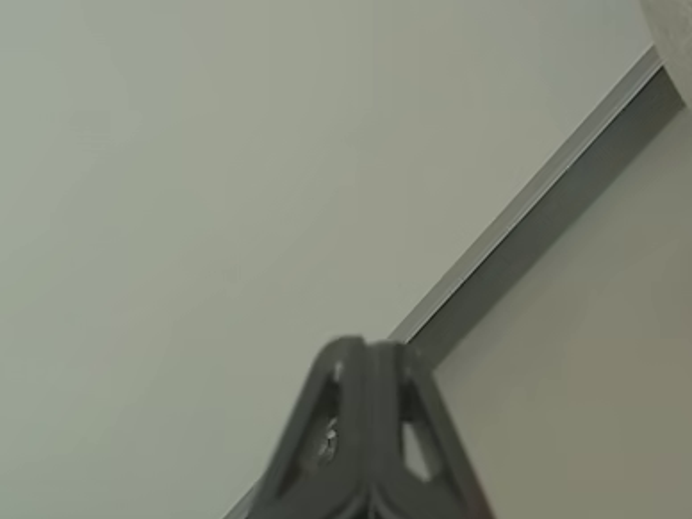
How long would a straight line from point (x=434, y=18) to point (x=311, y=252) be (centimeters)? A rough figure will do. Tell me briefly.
Taking depth into account, point (x=434, y=18) and point (x=311, y=252) are 21 centimeters apart.
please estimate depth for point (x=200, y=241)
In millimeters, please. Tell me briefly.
The estimated depth of point (x=200, y=241) from the camera is 686 millimeters.
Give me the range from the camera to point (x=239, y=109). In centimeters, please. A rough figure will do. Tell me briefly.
In this image, the depth of point (x=239, y=109) is roughly 63 centimeters.
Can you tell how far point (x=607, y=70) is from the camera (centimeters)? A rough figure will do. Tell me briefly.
In camera coordinates, point (x=607, y=70) has a depth of 67 centimeters.
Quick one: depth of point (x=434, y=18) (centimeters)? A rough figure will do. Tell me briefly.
The estimated depth of point (x=434, y=18) from the camera is 63 centimeters.
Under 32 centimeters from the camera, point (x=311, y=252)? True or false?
False.
